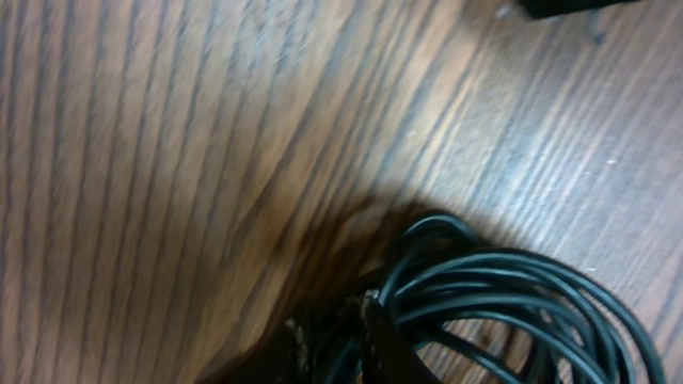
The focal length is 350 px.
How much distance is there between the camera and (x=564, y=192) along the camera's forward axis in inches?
5.01

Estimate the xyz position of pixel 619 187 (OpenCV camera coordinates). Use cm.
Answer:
(10.4, -0.2, 12.9)

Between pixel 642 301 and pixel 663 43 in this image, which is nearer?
pixel 663 43

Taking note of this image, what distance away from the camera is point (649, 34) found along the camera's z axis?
0.117 m

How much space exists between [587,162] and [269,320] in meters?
0.131

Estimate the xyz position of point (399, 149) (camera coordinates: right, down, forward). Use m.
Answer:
(0.020, -0.015, 0.118)

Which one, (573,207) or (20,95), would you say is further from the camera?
(573,207)

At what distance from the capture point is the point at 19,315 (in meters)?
0.121

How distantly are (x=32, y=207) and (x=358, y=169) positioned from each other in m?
0.108

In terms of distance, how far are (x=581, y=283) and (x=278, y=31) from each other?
0.134 metres

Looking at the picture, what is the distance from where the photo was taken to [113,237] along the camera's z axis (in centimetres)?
11.7

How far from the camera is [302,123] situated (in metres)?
0.114

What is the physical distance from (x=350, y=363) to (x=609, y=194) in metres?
0.115

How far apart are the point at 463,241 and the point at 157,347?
119mm

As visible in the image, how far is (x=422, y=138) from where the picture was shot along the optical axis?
0.118 m

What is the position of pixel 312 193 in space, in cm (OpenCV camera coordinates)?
(-1.0, 0.0, 11.9)

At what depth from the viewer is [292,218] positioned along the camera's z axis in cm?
12.1

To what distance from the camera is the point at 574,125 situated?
12.2 cm

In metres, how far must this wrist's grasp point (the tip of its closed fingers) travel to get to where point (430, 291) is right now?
0.041

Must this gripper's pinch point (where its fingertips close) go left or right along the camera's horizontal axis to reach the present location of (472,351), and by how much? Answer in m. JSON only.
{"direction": "right", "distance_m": 0.048}

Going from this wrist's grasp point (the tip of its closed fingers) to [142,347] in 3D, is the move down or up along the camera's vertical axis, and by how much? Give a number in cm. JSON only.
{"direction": "down", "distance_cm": 2.4}

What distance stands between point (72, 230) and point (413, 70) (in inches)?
4.95

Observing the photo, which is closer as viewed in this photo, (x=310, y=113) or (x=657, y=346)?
(x=310, y=113)

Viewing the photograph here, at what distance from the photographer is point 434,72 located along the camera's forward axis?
11.3 cm

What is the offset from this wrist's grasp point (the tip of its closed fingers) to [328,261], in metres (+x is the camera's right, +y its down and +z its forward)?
(-0.004, -0.009, 0.030)
